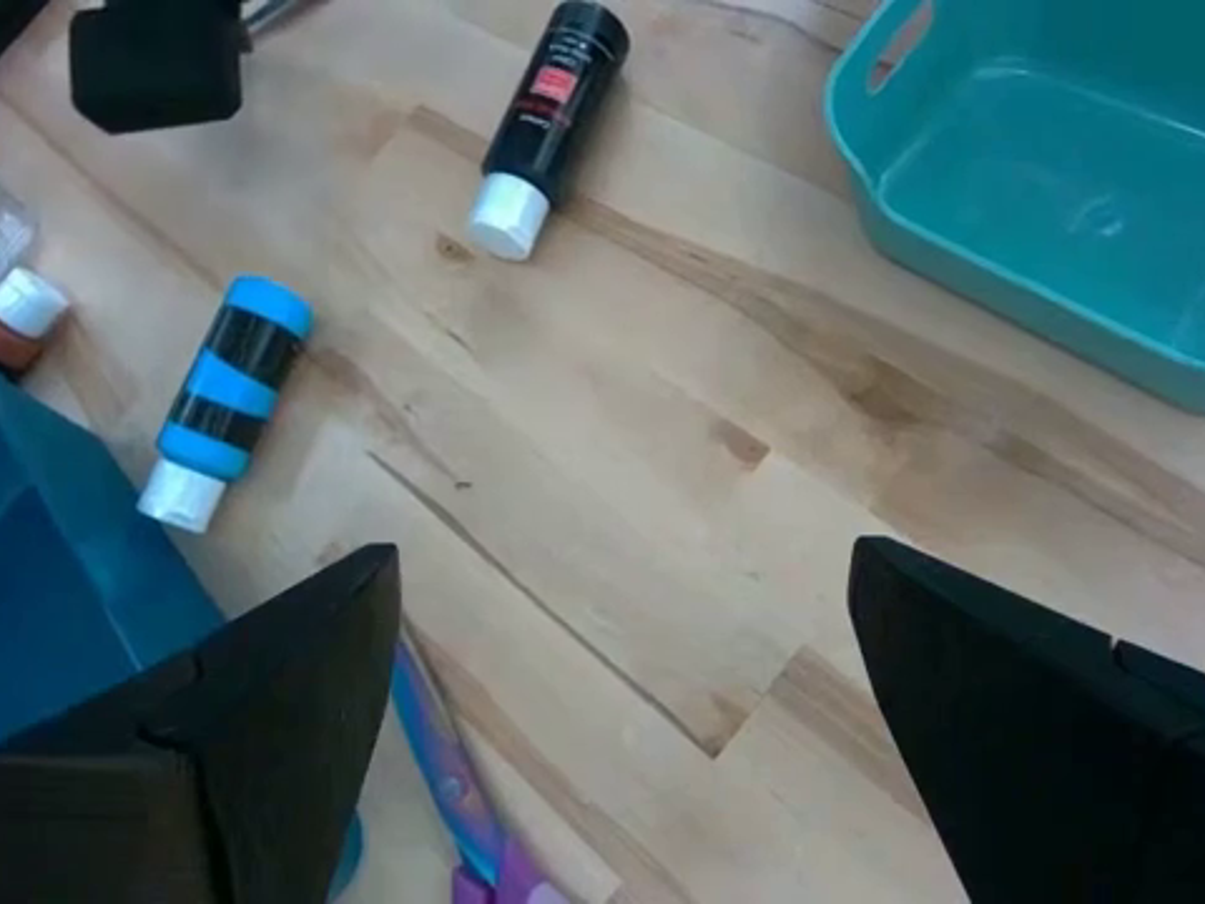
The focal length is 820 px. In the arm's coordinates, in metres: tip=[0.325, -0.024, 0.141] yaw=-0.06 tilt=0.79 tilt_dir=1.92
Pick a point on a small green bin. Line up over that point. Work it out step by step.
Small green bin: pixel (1123, 202)
Spot straight below the gripper: (792, 672)
Error right in the image ~ 0.112 m
Error up in the image ~ 0.138 m
Image right, in the arm's axes = (cos(yaw), sin(yaw)) = (cos(-0.06), sin(-0.06)) = (0.998, -0.060)
Image up, in the arm's axes = (-sin(yaw), cos(yaw)) = (0.060, 0.998)
Move = error right * image right + error up * image up = 0.112 * (0.998, -0.060) + 0.138 * (0.060, 0.998) = (0.120, 0.131) m
Target = tip + move = (0.325, -0.024) + (0.120, 0.131) = (0.445, 0.107) m
Length of the move = sqrt(0.120**2 + 0.131**2) = 0.178 m
Already lined up (within 0.02 m)? 0.178 >= 0.02, so no
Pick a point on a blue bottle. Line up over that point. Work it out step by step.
Blue bottle: pixel (224, 398)
Spot straight below the gripper: (792, 672)
Error right in the image ~ -0.195 m
Error up in the image ~ 0.102 m
Image right, in the arm's axes = (cos(yaw), sin(yaw)) = (cos(-0.06), sin(-0.06)) = (0.998, -0.060)
Image up, in the arm's axes = (-sin(yaw), cos(yaw)) = (0.060, 0.998)
Move = error right * image right + error up * image up = -0.195 * (0.998, -0.060) + 0.102 * (0.060, 0.998) = (-0.188, 0.113) m
Target = tip + move = (0.325, -0.024) + (-0.188, 0.113) = (0.137, 0.089) m
Length of the move = sqrt((-0.188)**2 + 0.113**2) = 0.219 m
Already lined up (within 0.02 m)? 0.219 >= 0.02, so no
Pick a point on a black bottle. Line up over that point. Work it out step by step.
Black bottle: pixel (540, 126)
Spot straight below the gripper: (792, 672)
Error right in the image ~ -0.069 m
Error up in the image ~ 0.193 m
Image right, in the arm's axes = (cos(yaw), sin(yaw)) = (cos(-0.06), sin(-0.06)) = (0.998, -0.060)
Image up, in the arm's axes = (-sin(yaw), cos(yaw)) = (0.060, 0.998)
Move = error right * image right + error up * image up = -0.069 * (0.998, -0.060) + 0.193 * (0.060, 0.998) = (-0.057, 0.197) m
Target = tip + move = (0.325, -0.024) + (-0.057, 0.197) = (0.268, 0.173) m
Length of the move = sqrt((-0.057)**2 + 0.197**2) = 0.205 m
Already lined up (within 0.02 m)? 0.205 >= 0.02, so no
